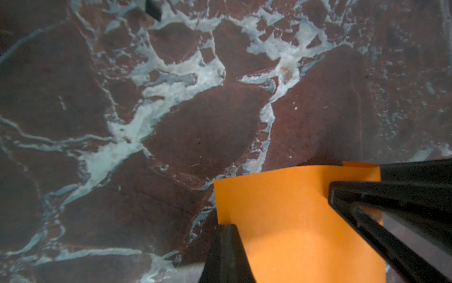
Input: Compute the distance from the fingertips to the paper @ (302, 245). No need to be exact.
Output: 5 cm.
